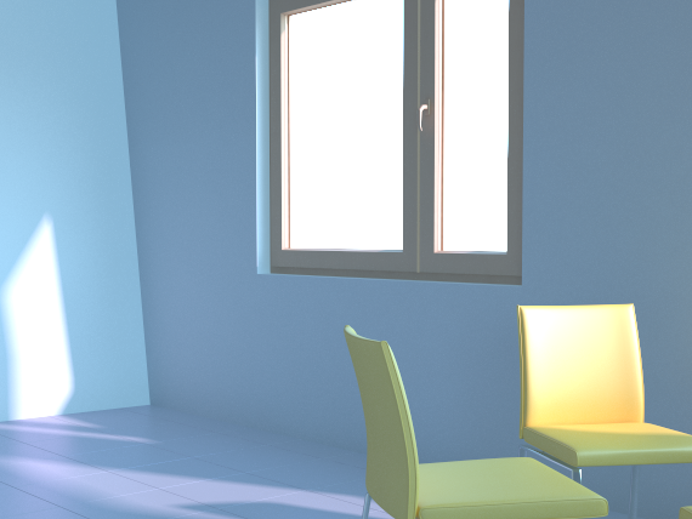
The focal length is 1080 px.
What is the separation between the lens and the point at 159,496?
143 inches

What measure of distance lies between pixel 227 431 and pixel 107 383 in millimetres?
886

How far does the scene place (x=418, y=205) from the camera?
421 centimetres

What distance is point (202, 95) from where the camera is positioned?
16.9ft

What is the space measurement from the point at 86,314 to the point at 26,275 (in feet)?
1.24

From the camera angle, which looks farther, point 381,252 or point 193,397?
point 193,397

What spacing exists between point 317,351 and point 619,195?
1571 mm

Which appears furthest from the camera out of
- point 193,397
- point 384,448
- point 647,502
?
point 193,397

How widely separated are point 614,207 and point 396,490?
65.5 inches

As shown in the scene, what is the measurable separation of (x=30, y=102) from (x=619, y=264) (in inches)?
123

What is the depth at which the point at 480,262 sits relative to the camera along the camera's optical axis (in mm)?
3986

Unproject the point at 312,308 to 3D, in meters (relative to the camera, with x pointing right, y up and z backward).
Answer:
(-0.14, -0.21, -4.59)

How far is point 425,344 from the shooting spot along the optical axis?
4117mm

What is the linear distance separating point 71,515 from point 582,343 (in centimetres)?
167

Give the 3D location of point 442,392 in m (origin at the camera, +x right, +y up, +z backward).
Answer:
(0.36, -0.50, -4.06)

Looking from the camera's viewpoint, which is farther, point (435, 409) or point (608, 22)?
point (435, 409)

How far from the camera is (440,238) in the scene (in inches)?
164

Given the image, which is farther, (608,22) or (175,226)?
(175,226)

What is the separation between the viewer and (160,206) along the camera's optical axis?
5.43 meters

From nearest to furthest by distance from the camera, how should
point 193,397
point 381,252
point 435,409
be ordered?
point 435,409
point 381,252
point 193,397

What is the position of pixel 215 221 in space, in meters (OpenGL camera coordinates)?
(-0.62, 0.18, -5.09)

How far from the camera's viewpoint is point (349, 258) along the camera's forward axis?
4496mm

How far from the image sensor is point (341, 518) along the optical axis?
3.40m
